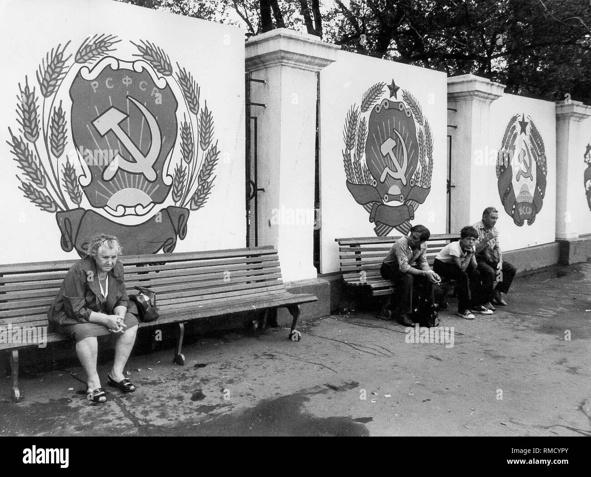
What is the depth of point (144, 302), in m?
4.789
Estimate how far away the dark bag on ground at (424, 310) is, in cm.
653.5
